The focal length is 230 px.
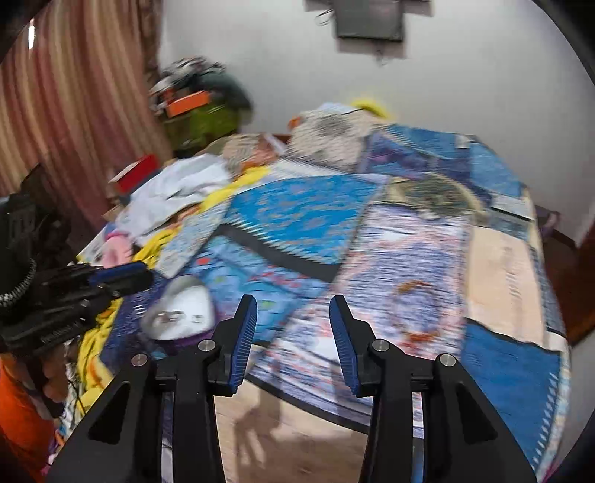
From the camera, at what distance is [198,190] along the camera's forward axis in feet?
2.471

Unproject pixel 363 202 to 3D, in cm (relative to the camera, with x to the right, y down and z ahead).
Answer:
(12.6, -7.5, 37.7)

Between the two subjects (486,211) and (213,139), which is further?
(213,139)

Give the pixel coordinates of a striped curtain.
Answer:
(74, 112)

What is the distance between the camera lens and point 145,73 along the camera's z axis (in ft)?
3.980

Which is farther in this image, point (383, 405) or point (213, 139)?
point (213, 139)

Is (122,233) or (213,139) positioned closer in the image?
(122,233)

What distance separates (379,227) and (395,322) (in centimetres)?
17.1

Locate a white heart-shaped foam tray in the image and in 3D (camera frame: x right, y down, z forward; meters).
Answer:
(179, 312), at (-0.132, 0.079, 0.242)

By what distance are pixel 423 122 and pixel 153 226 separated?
4.985 ft

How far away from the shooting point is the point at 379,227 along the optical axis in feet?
1.068

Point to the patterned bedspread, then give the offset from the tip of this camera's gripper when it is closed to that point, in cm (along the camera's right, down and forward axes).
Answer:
(298,216), offset (1.2, -8.4, 23.6)

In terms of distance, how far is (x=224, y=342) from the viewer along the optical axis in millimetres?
81

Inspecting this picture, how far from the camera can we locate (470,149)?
536mm

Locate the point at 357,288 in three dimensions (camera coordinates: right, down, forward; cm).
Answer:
(6.8, 4.3, 22.2)

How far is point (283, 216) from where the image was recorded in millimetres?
370

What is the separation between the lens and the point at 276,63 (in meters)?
1.209

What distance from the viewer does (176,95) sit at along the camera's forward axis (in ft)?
3.894

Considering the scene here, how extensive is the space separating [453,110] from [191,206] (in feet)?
4.856

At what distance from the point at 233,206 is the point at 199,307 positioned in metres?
0.202
